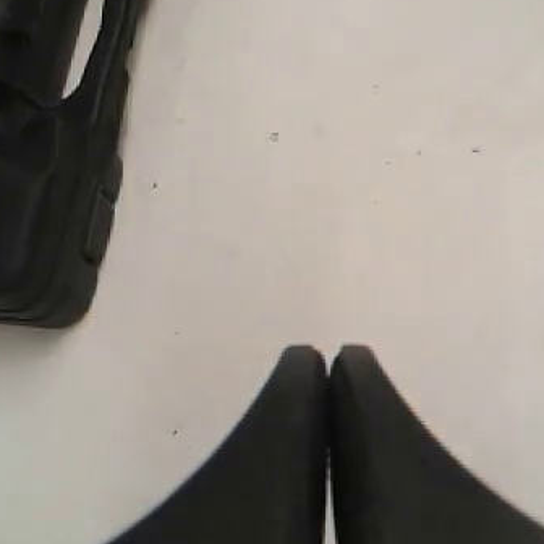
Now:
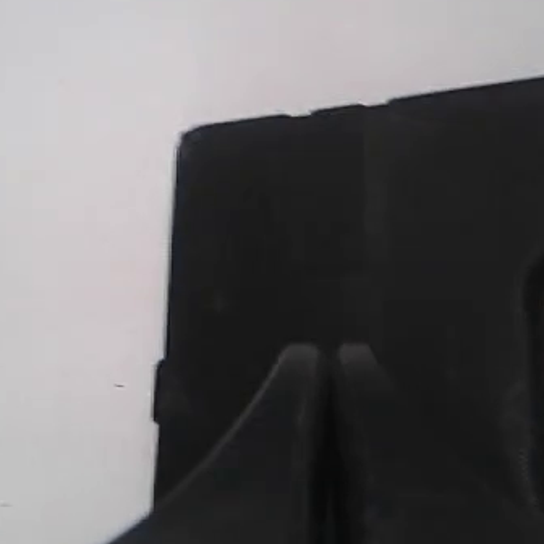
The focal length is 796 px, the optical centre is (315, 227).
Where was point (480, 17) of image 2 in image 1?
out of view
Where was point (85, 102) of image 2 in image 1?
out of view
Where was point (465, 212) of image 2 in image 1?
out of view
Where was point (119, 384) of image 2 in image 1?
hidden
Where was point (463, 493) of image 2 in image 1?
on the gripper
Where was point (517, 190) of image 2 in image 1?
out of view
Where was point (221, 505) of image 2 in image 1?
on the gripper
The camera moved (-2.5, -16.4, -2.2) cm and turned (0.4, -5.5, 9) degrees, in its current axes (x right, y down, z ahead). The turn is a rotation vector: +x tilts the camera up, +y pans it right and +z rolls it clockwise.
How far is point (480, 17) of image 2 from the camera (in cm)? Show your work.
In image 1: out of view, so can't triangulate
Estimated depth ~ 43.5 cm
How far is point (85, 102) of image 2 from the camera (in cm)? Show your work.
In image 1: out of view, so can't triangulate
Estimated depth ~ 49.9 cm
